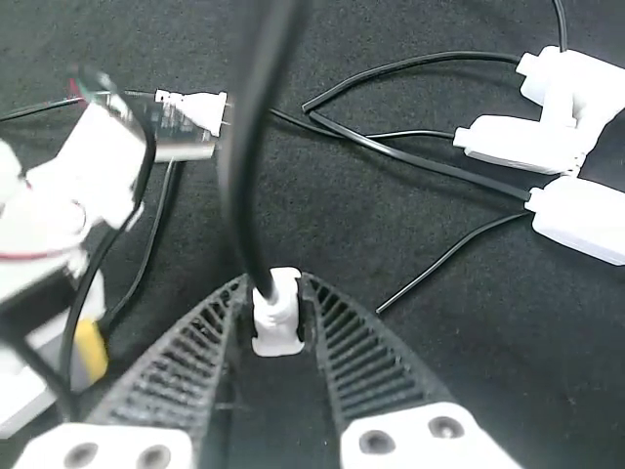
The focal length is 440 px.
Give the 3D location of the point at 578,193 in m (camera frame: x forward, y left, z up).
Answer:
(0.212, -0.129, 0.017)

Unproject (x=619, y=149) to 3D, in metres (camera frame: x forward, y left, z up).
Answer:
(0.239, -0.168, 0.043)

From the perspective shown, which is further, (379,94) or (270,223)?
(379,94)

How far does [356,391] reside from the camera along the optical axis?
0.287 ft

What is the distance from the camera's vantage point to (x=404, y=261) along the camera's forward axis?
0.748ft

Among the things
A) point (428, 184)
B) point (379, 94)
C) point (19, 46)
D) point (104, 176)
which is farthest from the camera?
point (19, 46)

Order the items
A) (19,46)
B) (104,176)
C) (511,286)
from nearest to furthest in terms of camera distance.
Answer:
(104,176), (511,286), (19,46)

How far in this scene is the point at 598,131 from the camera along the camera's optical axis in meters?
0.228

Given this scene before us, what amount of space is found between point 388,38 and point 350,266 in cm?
14.7

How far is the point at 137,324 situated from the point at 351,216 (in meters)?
0.124

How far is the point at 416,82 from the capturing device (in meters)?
0.263

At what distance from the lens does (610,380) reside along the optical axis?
0.663ft

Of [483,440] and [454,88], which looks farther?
[454,88]

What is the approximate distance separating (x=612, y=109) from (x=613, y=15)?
0.088 meters

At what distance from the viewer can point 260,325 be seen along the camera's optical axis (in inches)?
4.85

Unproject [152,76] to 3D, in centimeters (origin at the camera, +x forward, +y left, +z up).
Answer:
(27.9, 9.7, 9.5)

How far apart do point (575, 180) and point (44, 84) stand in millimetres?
313

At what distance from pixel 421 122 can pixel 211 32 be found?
0.482 ft

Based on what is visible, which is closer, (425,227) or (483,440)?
(483,440)

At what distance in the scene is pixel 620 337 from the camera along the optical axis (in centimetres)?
20.8

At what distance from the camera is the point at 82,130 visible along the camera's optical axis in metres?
0.170

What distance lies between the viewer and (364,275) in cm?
22.7

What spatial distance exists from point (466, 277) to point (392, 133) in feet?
0.294
